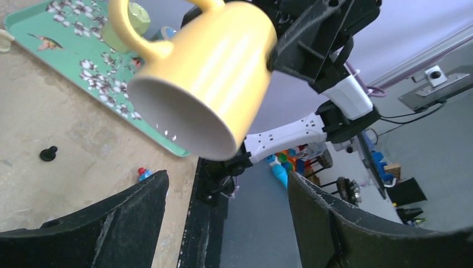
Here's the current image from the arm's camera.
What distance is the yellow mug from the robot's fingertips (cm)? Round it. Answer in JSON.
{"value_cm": 6}
